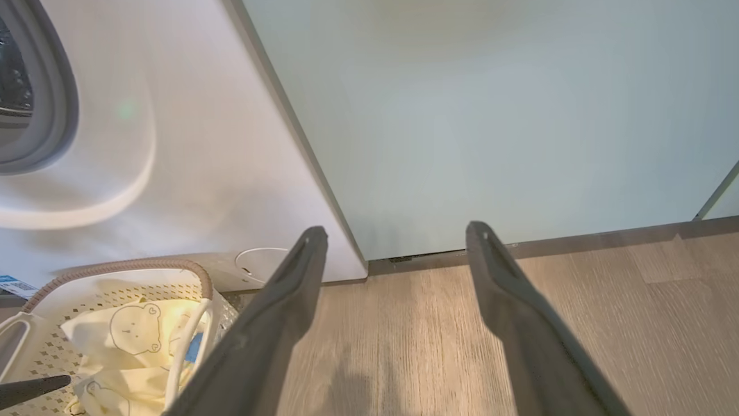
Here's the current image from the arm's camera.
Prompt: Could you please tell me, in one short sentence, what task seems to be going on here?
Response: It seems to be a laundry task, with a basket of fabric items beside a washing machine.

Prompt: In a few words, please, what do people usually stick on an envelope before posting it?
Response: A postage stamp.

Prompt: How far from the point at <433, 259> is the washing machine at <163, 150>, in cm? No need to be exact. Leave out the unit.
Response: 38

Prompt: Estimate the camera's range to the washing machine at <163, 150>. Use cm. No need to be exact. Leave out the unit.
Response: 30

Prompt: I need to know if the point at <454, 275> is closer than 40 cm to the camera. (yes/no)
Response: No

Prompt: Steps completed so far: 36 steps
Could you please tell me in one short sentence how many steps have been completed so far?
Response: So far, 36 steps have been completed.

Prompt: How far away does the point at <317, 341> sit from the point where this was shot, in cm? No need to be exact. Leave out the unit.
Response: 50

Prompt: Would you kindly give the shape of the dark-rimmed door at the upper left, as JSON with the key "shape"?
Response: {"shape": "round"}

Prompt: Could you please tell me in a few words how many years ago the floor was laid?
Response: Can't tell from the photo.

